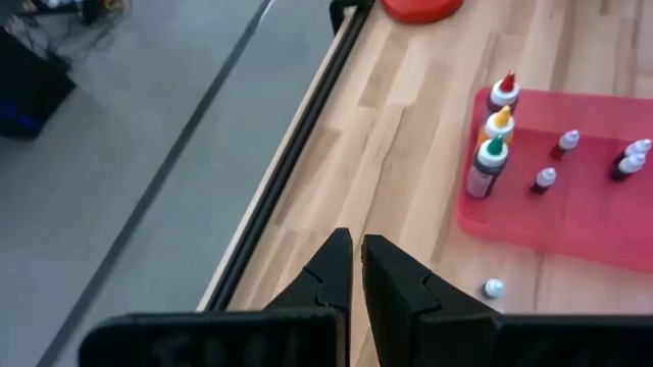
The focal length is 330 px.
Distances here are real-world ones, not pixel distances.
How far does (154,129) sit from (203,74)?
1.358 ft

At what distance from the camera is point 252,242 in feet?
1.53

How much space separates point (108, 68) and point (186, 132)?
893mm

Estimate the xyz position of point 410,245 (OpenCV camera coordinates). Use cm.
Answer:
(10.4, 7.5, 42.1)

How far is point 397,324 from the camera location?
0.07 m

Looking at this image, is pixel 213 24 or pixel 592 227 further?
pixel 213 24

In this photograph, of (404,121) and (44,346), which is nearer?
(404,121)

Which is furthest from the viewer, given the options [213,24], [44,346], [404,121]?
[213,24]

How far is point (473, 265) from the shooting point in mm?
394

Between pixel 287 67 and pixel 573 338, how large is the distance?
185.9 centimetres

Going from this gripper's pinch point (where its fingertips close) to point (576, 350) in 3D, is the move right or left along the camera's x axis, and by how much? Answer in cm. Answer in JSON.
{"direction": "right", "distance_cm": 1.8}

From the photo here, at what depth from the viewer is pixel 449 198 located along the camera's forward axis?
0.43 meters

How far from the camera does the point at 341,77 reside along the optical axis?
0.56 m

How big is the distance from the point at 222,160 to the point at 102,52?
139.3cm

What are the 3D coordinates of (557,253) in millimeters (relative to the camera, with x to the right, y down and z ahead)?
(264, 78, 378)

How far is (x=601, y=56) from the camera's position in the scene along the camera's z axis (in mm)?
467

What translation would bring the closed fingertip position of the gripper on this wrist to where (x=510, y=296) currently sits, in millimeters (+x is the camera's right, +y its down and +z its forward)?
(195, 106, 262)

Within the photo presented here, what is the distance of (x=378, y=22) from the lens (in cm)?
59.2

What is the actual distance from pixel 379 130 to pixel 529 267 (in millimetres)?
267

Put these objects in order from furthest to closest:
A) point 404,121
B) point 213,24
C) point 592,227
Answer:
point 213,24 > point 404,121 > point 592,227

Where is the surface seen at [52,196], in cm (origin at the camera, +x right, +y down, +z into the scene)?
(-149.0, 5.4, 175.8)

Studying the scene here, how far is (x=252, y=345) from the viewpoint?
0.118 feet

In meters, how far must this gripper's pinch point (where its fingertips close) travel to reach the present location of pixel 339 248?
0.02

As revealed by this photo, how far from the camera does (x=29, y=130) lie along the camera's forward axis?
6.283 feet

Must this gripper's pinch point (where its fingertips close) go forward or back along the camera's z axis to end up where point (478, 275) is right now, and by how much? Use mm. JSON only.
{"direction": "forward", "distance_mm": 279}

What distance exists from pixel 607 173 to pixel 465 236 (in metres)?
0.19
